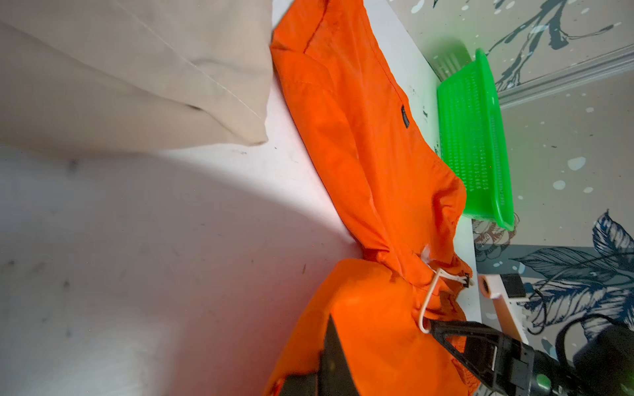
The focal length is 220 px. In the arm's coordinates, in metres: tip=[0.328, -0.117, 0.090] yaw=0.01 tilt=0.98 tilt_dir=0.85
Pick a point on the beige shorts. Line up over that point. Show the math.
Beige shorts: at (120, 75)
Spot straight below the gripper: (231, 293)
Offset right in the image ≈ -0.072 m
Offset up in the image ≈ 0.095 m
Image right, in the arm's axes = (cos(yaw), sin(yaw)) = (cos(0.01), sin(0.01)) = (1.000, 0.010)
Image up, in the arm's axes = (-sin(yaw), cos(yaw)) = (-0.010, 1.000)
Move = offset right × image right + offset up × image up = -0.072 × (1.000, 0.010) + 0.095 × (-0.010, 1.000) = (-0.073, 0.094) m
Goal = tip + move = (0.328, -0.117) + (-0.073, 0.094) = (0.255, -0.023) m
Length of the move = √((-0.073)² + 0.094²) = 0.119 m
Lined up before the move (within 0.02 m)? 0.119 ≥ 0.02, so no
